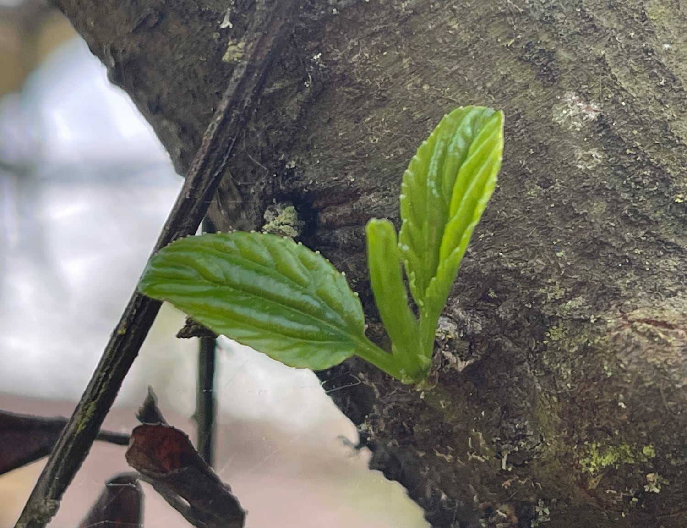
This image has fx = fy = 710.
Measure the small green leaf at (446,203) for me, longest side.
30 mm or so.
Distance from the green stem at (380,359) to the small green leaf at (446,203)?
23 mm
